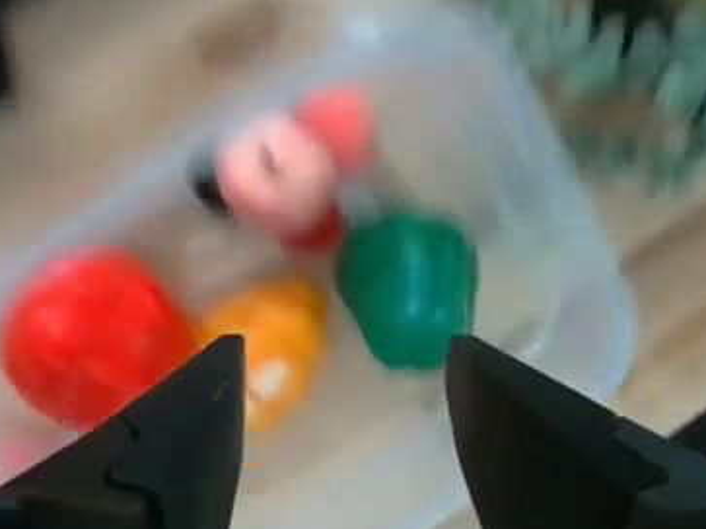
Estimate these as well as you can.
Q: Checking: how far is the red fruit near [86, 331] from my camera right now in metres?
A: Somewhere near 0.172m.
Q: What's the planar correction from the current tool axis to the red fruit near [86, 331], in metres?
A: It's 0.069m left and 0.022m down in the gripper's frame.
